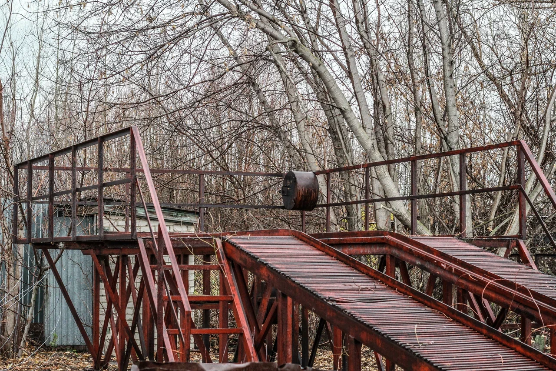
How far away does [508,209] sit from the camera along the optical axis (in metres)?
26.4

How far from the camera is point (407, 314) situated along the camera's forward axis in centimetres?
1062

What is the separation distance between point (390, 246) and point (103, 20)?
37.6ft

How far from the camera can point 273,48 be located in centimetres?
2636

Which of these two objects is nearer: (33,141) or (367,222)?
(367,222)

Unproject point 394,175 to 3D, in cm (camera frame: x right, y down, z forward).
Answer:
(250, -21, 2758)

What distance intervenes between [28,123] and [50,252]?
10.2 meters

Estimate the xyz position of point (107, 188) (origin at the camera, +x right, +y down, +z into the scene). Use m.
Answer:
(-5.18, 0.09, 38.97)

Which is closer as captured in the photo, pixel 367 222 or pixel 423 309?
pixel 423 309

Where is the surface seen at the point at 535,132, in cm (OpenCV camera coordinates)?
(562, -114, 2803)

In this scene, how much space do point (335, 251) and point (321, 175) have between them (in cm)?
1793

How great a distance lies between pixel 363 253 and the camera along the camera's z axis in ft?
48.8

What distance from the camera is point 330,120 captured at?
1119 inches

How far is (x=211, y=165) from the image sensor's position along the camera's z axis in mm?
42750

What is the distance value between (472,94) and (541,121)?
574 centimetres

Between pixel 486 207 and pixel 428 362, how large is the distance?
21780 mm

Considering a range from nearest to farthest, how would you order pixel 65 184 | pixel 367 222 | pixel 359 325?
pixel 359 325, pixel 367 222, pixel 65 184

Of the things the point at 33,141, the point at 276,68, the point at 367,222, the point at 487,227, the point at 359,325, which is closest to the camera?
the point at 359,325

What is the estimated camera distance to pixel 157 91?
38.7 meters

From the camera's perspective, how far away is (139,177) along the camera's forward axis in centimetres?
3822

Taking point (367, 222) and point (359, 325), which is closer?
point (359, 325)

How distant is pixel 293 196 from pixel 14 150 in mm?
22700

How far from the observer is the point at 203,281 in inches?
875
